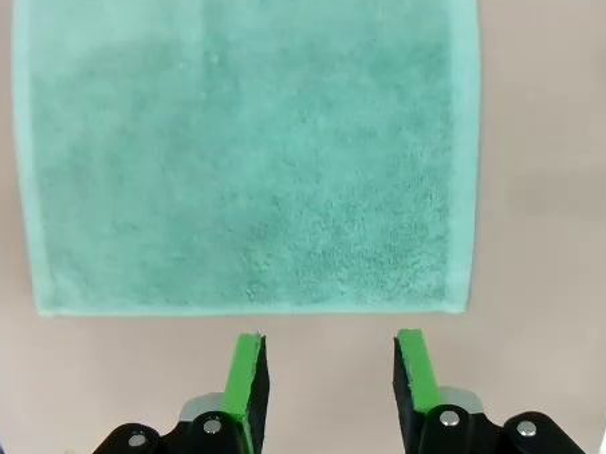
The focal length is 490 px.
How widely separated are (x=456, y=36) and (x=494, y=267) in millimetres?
158

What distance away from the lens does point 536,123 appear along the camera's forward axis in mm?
292

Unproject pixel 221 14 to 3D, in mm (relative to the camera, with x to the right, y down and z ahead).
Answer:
(-55, -140, 298)

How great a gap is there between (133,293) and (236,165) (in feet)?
0.42

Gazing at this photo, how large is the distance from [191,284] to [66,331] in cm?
12.8

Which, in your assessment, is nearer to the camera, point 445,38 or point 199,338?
point 445,38

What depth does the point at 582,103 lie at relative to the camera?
0.934 feet

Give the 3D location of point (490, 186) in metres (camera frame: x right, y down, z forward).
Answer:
(0.123, -0.027, 0.305)

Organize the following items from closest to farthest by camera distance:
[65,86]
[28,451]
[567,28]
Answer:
[567,28] → [65,86] → [28,451]

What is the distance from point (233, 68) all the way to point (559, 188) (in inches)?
9.19

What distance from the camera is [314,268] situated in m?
0.33

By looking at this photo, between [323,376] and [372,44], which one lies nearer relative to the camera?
[372,44]

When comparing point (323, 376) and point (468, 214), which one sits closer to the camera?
point (468, 214)

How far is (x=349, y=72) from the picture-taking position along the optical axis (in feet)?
0.98

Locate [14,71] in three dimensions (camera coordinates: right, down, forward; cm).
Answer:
(-22.8, -12.1, 32.2)

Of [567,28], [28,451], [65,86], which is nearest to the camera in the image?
[567,28]

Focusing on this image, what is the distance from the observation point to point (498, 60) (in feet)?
0.94

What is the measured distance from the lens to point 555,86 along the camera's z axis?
28.5cm

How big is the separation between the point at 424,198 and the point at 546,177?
0.285 feet

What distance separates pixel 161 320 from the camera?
1.163ft

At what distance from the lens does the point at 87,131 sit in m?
0.33

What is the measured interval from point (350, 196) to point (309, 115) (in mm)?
59

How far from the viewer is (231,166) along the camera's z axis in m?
0.32
